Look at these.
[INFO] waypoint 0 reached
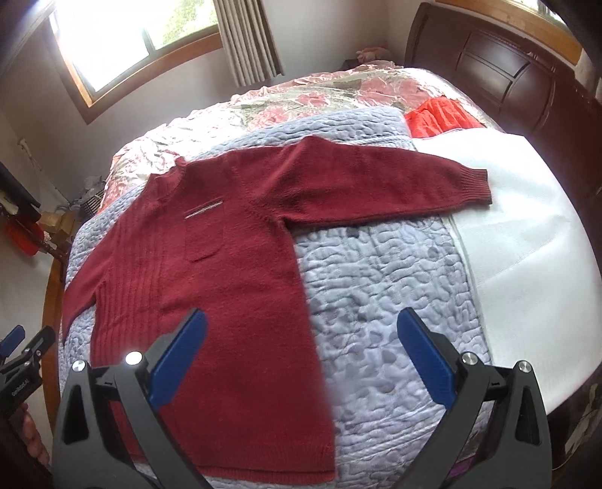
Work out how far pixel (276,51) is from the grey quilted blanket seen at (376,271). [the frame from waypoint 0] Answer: 1645 millimetres.
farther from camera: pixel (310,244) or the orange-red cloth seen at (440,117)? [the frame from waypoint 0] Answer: The orange-red cloth seen at (440,117).
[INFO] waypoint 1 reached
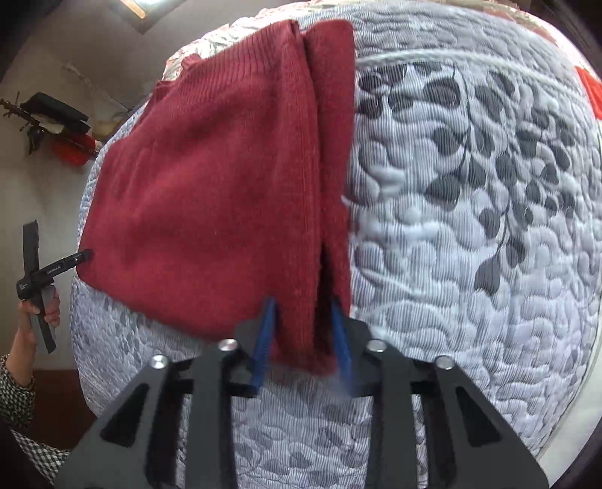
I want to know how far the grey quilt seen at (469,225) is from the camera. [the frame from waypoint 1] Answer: 117 millimetres.
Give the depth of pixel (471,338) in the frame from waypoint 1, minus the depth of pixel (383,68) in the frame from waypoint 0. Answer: -871 millimetres.
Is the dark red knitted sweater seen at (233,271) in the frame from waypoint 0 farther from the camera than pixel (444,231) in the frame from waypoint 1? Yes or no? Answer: Yes.
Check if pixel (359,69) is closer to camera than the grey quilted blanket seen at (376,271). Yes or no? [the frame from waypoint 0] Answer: No.
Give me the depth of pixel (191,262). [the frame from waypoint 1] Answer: 182 millimetres.
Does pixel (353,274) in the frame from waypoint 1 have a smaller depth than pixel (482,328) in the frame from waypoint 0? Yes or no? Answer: Yes.
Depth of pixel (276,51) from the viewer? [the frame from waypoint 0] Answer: 1156 millimetres.
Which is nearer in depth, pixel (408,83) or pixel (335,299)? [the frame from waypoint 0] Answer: Pixel (335,299).
